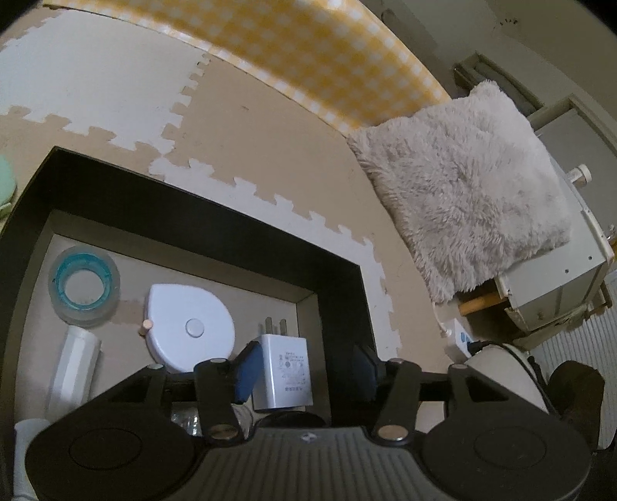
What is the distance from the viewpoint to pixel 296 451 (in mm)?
55

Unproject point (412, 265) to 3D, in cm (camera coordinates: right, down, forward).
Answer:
(17.6, -2.6, 46.0)

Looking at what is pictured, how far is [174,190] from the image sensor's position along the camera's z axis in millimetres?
121

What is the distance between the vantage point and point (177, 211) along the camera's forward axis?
0.436ft

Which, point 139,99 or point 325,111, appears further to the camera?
point 325,111

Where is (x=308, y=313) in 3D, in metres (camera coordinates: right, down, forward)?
(0.001, 0.025, 0.220)

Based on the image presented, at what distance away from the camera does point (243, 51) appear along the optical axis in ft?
1.15

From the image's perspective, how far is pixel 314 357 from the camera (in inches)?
8.03

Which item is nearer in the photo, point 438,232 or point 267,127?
point 267,127

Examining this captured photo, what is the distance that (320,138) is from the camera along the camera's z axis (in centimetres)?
44.0

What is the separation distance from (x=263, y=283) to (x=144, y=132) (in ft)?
0.58

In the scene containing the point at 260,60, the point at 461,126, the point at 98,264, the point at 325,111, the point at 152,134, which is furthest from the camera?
the point at 325,111

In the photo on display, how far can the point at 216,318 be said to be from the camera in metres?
0.16

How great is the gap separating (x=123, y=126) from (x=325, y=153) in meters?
0.31

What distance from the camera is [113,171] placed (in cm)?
10.2

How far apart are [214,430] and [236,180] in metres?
0.24

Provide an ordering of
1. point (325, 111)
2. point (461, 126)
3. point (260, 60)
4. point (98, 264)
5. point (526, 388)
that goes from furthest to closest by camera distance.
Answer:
point (325, 111) → point (461, 126) → point (260, 60) → point (526, 388) → point (98, 264)

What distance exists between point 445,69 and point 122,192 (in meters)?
2.29

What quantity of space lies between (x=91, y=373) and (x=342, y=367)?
149mm

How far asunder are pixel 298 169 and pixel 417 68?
32.4cm

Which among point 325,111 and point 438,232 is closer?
point 438,232

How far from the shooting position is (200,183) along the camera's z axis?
0.23 meters

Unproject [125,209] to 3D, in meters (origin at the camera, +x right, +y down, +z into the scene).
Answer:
(-0.093, -0.037, 0.123)
